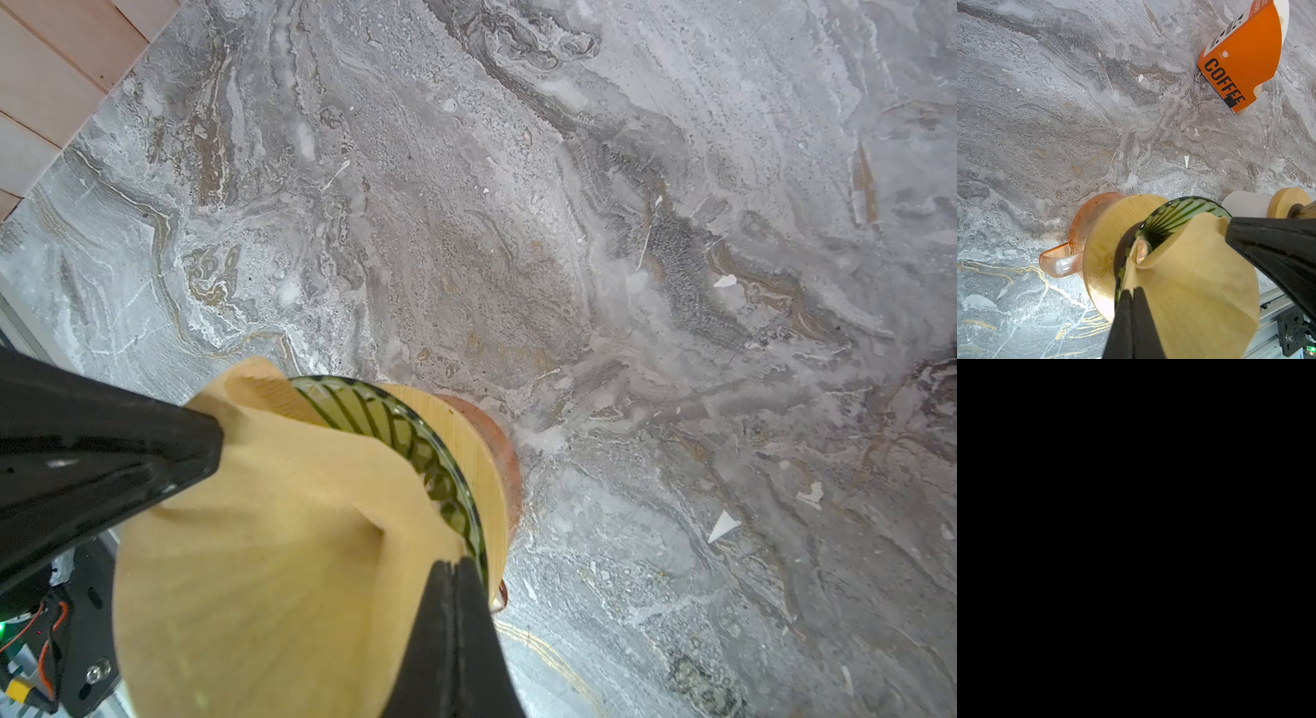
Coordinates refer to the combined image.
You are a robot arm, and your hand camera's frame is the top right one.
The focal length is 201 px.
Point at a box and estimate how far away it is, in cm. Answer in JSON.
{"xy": [1242, 56], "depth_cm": 29.3}
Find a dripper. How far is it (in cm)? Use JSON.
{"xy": [1174, 214], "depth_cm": 12.3}
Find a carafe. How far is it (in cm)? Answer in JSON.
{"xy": [1079, 218], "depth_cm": 23.1}
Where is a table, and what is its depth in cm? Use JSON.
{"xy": [975, 124], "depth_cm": 20.1}
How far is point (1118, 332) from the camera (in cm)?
6.8
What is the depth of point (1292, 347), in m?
0.385
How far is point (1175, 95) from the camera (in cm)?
31.4
